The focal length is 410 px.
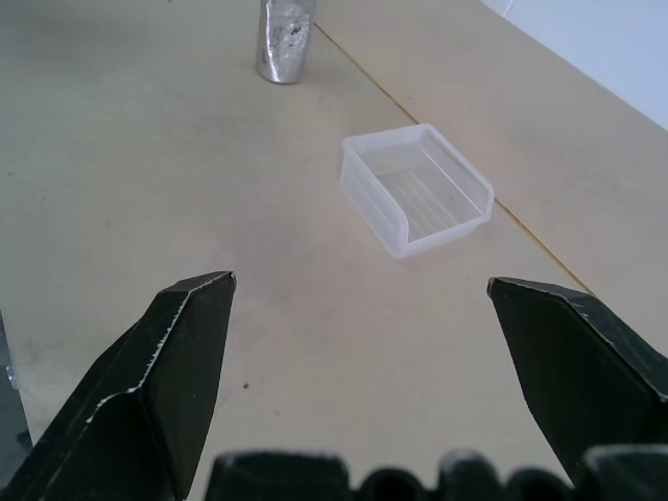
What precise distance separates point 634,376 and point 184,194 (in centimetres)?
31.1

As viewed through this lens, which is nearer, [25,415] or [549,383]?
[549,383]

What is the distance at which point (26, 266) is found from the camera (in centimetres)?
25.7

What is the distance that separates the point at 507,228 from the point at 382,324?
6.87 inches

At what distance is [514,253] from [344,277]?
0.528ft

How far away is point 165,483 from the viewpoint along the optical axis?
66mm

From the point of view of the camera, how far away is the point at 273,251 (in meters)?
0.307

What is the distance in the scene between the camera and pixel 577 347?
71 millimetres

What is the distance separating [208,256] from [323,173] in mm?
135

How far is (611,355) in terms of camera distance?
0.064 meters

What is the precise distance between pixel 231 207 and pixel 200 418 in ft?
0.853

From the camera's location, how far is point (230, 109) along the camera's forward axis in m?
0.399

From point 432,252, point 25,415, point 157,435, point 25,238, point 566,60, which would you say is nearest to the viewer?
point 157,435

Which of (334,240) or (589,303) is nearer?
(589,303)

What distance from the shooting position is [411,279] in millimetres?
317

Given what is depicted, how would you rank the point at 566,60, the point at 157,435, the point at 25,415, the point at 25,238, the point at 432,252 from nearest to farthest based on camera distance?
the point at 157,435 → the point at 25,415 → the point at 25,238 → the point at 432,252 → the point at 566,60

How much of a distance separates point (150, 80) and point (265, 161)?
15.0 centimetres

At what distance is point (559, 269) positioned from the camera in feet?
1.182

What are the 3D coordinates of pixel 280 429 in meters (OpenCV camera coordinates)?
(-0.027, 0.100, 0.230)

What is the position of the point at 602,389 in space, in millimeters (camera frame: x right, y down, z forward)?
(44, 22, 65)

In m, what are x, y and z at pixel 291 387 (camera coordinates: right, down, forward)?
(-0.022, 0.082, 0.246)

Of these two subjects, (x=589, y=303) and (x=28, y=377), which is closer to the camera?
(x=589, y=303)

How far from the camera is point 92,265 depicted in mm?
267
